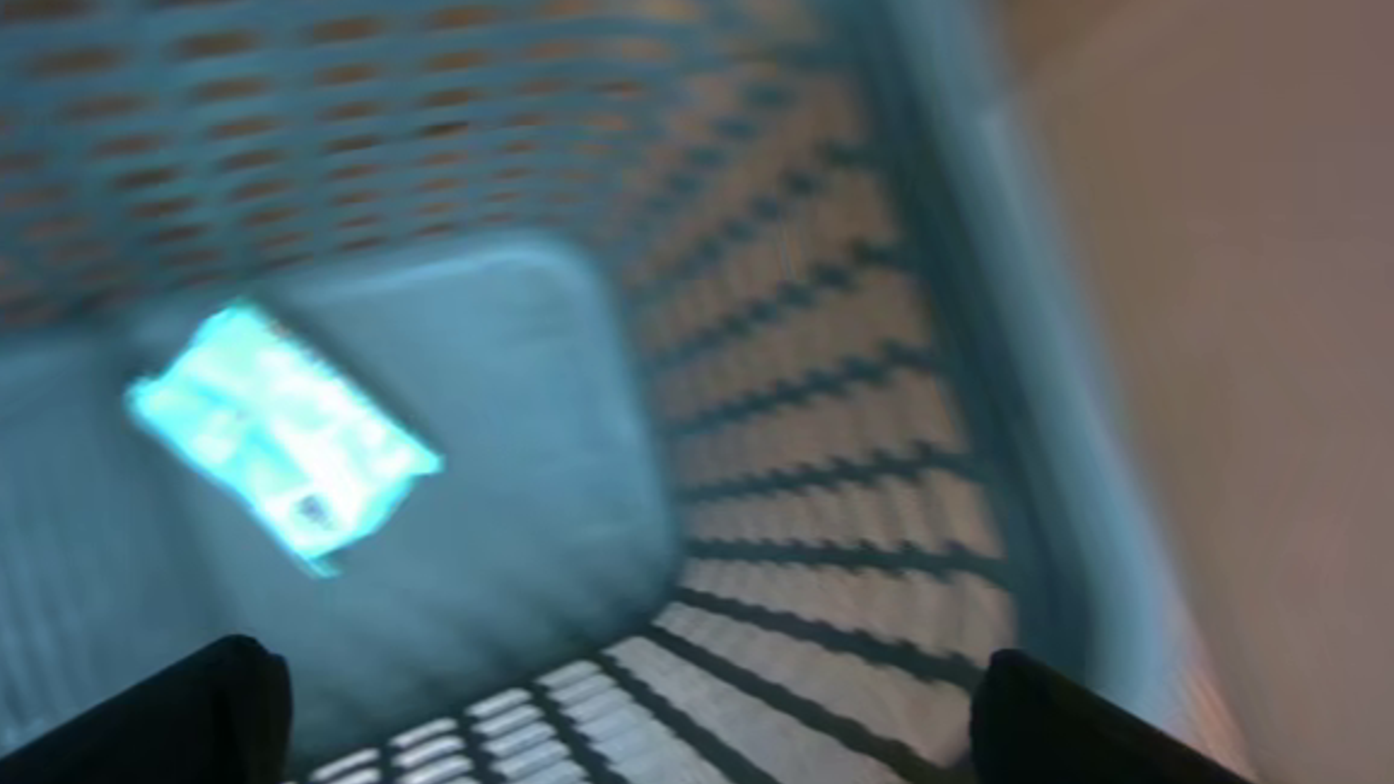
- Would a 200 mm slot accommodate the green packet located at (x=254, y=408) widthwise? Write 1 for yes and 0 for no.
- 1
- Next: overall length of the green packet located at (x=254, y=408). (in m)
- 0.118 m
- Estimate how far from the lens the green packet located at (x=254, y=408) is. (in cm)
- 35.1 cm
